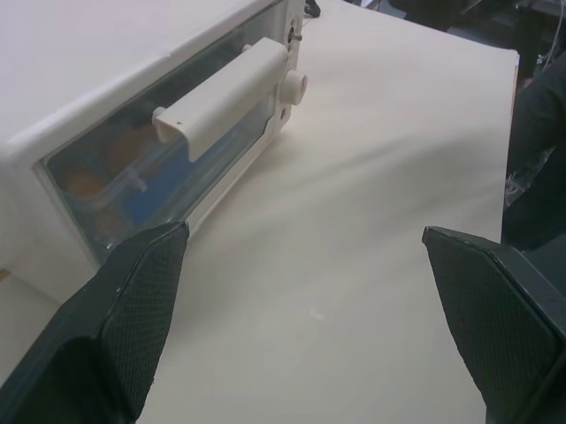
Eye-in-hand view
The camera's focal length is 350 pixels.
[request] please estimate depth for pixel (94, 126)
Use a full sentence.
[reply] Pixel (94, 126) sits 15.5 centimetres from the camera.
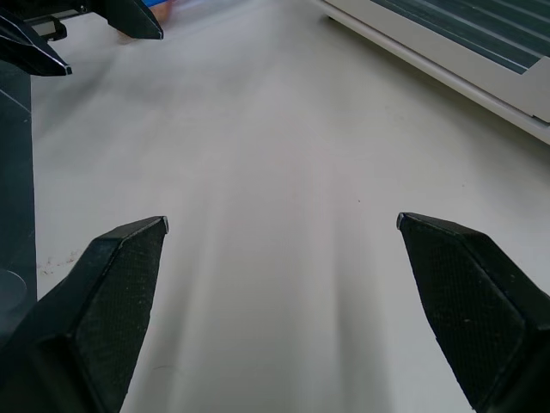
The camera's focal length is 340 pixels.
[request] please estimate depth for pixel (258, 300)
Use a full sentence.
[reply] Pixel (258, 300) sits 16.5 centimetres from the camera.
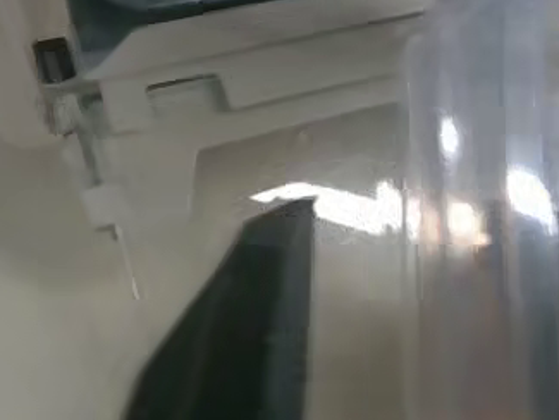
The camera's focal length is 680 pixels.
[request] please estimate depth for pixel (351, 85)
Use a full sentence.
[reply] Pixel (351, 85) sits 13.3 centimetres from the camera.
